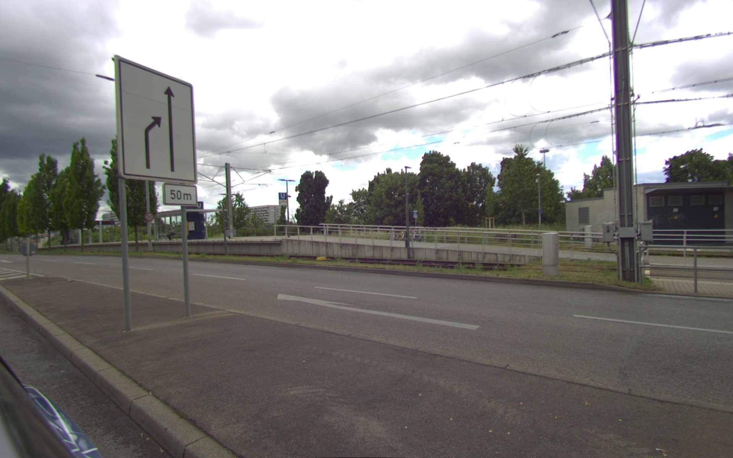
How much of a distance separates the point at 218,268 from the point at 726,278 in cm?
1680

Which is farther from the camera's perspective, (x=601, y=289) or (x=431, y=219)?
(x=431, y=219)

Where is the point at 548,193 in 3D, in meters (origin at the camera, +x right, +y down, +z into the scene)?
(15.93, -2.81, 32.34)

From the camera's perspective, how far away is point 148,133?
5539 millimetres

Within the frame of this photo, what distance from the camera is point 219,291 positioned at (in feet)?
31.2

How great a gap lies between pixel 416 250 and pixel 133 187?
20.7 m

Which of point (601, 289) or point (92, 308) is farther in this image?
point (601, 289)

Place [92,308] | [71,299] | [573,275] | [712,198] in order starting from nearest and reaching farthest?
1. [92,308]
2. [71,299]
3. [573,275]
4. [712,198]

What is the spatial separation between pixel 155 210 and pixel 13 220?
126ft

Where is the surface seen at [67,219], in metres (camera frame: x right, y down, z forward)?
(-28.45, -0.79, 36.88)

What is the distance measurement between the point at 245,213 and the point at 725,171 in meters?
57.2

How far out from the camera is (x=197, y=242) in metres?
31.2

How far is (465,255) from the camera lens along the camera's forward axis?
18.0 meters

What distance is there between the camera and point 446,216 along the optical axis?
49273mm

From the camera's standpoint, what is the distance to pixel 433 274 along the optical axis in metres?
11.5

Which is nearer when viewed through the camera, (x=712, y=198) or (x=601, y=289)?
(x=601, y=289)

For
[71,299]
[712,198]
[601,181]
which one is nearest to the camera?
[71,299]

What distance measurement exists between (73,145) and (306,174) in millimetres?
31418

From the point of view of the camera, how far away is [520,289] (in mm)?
9001

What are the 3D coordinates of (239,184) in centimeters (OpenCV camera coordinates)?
(-1073, -375, 3385)

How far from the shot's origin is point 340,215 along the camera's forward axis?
45612 mm

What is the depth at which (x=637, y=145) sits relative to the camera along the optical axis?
9299 mm

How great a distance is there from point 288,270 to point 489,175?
40481 mm
